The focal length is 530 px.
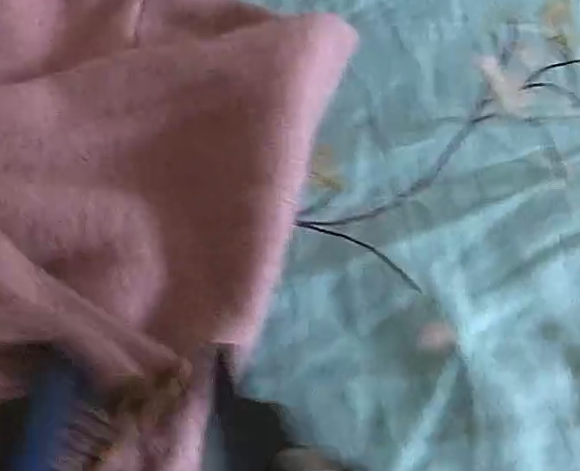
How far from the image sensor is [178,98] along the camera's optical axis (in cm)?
17.8

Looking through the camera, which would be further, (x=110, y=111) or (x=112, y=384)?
(x=110, y=111)

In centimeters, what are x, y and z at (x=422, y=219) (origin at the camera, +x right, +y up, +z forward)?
(4.6, 0.5, 17.7)

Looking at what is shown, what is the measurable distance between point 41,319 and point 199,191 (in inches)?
2.45

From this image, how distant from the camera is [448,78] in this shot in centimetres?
19.8

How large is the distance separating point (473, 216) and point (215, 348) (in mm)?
100

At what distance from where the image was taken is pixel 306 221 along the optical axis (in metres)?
0.179

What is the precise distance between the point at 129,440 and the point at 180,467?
1.5cm

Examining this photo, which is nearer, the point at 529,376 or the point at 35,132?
the point at 529,376

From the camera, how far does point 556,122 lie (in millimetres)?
190

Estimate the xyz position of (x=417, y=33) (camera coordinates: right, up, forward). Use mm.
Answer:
(57, 80, 204)

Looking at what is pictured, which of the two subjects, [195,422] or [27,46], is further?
[27,46]

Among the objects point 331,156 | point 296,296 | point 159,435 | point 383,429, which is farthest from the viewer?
point 331,156

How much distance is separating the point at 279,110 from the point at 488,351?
0.333 ft

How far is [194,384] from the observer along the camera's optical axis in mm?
131

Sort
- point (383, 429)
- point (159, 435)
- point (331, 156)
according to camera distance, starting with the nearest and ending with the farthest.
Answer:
1. point (159, 435)
2. point (383, 429)
3. point (331, 156)

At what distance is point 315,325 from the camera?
16.2 cm

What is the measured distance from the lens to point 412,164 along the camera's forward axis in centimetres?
18.6

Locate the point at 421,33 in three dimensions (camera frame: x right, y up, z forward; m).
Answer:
(0.058, 0.080, 0.205)

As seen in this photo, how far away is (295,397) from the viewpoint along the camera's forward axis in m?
0.151

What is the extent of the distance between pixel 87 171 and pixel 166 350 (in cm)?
7.3

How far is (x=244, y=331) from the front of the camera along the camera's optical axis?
143mm

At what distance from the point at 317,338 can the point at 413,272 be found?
0.123 ft
